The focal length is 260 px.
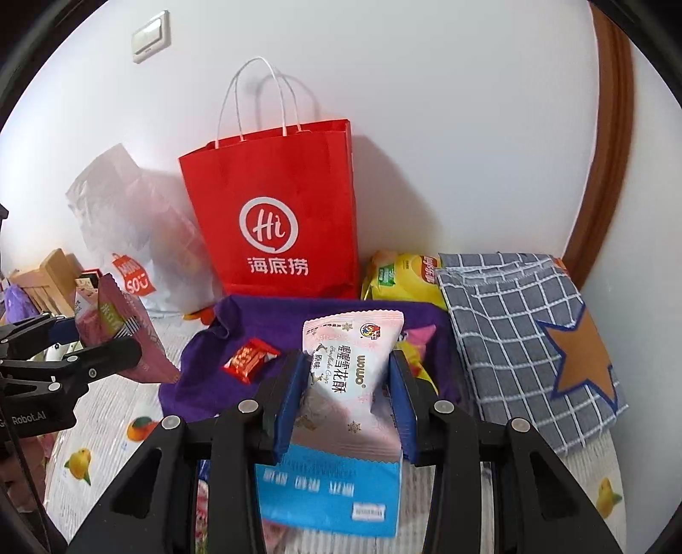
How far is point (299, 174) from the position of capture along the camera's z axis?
0.270m

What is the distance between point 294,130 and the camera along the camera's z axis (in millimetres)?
315

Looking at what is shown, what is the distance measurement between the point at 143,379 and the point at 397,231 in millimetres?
412

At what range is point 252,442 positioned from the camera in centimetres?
6.2

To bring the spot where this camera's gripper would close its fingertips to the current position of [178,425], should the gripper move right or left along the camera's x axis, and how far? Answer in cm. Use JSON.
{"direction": "left", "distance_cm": 5.2}

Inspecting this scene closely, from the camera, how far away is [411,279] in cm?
39.9

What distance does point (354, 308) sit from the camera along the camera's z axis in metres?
0.381

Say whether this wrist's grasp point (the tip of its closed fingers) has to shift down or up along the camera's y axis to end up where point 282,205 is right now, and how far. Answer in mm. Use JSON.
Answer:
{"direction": "up", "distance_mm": 140}

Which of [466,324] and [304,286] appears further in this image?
[304,286]

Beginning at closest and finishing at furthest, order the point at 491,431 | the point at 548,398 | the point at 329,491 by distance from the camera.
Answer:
the point at 491,431
the point at 329,491
the point at 548,398

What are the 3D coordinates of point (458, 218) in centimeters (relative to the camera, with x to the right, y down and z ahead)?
(19.1, -12.3, 40.9)

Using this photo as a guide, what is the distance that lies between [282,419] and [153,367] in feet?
0.363

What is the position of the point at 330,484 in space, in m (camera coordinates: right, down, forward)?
(-0.013, 0.158, 0.171)

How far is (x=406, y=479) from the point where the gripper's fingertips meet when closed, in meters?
0.191

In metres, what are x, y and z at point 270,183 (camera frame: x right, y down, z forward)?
(-0.090, -0.126, 0.282)

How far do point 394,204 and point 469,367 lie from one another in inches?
10.78

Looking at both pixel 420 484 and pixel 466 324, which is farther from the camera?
pixel 466 324

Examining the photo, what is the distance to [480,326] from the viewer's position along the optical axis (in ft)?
1.014

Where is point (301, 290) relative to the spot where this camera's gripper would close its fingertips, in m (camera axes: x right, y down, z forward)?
(-0.069, -0.036, 0.262)

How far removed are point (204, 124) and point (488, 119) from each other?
0.441 meters

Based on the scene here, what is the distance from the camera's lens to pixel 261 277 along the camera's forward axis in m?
0.386

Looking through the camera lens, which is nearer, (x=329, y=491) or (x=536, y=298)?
(x=329, y=491)

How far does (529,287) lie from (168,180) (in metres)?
0.662

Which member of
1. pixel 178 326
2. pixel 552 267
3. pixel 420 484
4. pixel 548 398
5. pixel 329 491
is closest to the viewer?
pixel 329 491

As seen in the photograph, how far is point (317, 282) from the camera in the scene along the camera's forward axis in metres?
0.376

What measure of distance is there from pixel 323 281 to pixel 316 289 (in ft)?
0.064

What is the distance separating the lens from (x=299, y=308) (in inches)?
15.36
